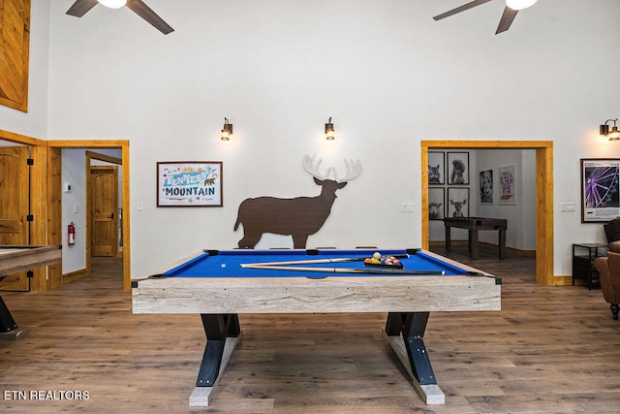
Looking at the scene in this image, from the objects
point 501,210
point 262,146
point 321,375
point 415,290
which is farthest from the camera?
point 501,210

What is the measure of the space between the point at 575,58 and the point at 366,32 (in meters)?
3.11

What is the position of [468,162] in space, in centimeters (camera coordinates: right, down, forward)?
(437, -123, 946)

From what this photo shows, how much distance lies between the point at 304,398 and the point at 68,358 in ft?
6.40

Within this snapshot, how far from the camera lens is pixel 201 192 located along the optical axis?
16.0 feet

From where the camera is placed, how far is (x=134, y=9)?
2662 millimetres

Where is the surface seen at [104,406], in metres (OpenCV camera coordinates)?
(-1.23, 1.19, 2.05)

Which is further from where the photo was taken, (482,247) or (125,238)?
(482,247)

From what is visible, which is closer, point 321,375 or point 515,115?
point 321,375

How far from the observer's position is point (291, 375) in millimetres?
2418

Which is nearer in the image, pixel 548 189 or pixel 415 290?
pixel 415 290

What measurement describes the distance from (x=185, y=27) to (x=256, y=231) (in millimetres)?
3078

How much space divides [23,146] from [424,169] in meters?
5.68

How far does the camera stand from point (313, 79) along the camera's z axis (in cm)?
490

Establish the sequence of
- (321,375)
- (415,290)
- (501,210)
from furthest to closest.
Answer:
(501,210) > (321,375) > (415,290)

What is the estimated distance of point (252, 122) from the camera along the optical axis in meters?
4.89

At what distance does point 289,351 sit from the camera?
111 inches

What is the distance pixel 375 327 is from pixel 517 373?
1250 millimetres

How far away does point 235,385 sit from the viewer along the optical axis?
90.2 inches

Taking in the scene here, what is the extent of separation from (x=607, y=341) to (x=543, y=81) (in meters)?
3.72

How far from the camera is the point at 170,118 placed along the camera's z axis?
4906 millimetres

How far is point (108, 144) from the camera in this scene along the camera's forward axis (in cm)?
488

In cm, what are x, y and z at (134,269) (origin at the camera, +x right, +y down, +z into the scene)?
(-251, 89, 490)
